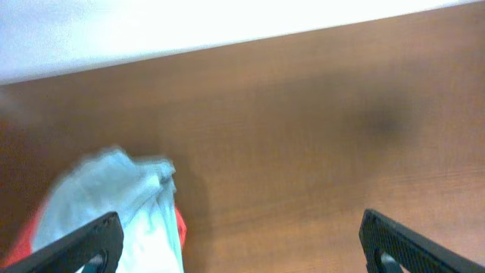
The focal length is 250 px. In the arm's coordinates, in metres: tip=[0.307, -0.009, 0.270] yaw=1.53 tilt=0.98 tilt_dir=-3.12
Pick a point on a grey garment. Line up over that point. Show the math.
Grey garment: at (117, 184)
Where the gripper would land: (260, 262)
Offset right in the picture ~ -0.191 m
Offset up in the picture ~ 0.090 m
Picture right, in the arm's axes = (cos(yaw), sin(yaw)) = (cos(1.53), sin(1.53)) = (0.041, 0.999)
Picture up, in the arm's axes = (-sin(yaw), cos(yaw)) = (-0.999, 0.041)
Move = offset right * picture right + offset up * picture up = -0.191 * (0.041, 0.999) + 0.090 * (-0.999, 0.041) = (-0.098, -0.187) m
Goal = tip + move = (0.307, -0.009) + (-0.098, -0.187) = (0.209, -0.196) m
Distance to move = sqrt((-0.098)**2 + (-0.187)**2) = 0.211 m
Lined up to begin with (within 0.02 m)? 0.211 >= 0.02, so no
